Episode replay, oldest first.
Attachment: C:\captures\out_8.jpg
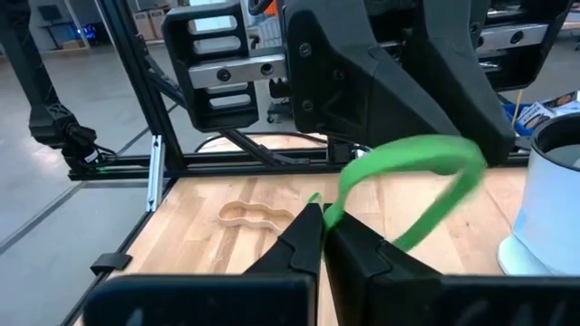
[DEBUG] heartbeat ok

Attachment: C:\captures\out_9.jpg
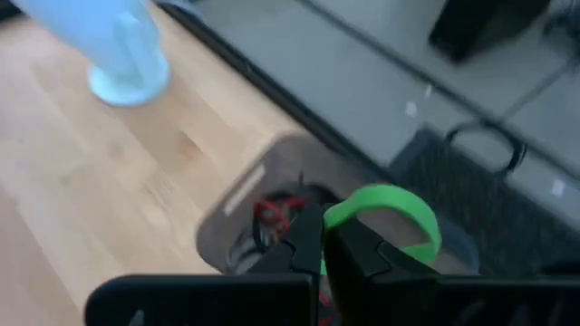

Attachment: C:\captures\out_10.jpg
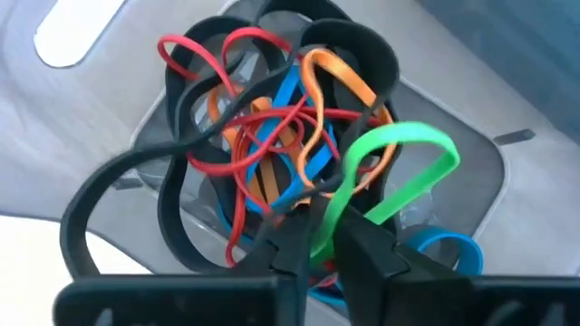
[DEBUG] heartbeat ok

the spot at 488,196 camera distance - 14.8 centimetres
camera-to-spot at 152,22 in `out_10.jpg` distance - 15.7 centimetres
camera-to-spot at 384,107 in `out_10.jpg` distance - 12.6 centimetres
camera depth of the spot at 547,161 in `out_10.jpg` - 15.0 centimetres
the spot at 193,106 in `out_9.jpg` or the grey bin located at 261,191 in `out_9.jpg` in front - the grey bin located at 261,191 in `out_9.jpg`
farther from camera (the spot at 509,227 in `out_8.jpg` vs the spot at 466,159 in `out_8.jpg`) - the spot at 509,227 in `out_8.jpg`
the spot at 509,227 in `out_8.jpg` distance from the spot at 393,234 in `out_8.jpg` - 16.5 centimetres
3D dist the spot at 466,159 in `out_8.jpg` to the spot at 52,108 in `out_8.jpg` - 76.9 centimetres
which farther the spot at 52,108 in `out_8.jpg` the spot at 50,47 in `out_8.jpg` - the spot at 50,47 in `out_8.jpg`
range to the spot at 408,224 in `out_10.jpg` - 15.1 centimetres
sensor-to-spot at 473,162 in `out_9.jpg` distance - 67.6 centimetres
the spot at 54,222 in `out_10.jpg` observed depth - 15.0 centimetres
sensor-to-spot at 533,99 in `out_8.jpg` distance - 240.4 centimetres
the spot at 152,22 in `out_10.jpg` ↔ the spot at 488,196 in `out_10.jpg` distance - 19.9 centimetres
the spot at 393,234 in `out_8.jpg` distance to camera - 44.4 centimetres
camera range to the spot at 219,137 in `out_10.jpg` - 12.5 centimetres
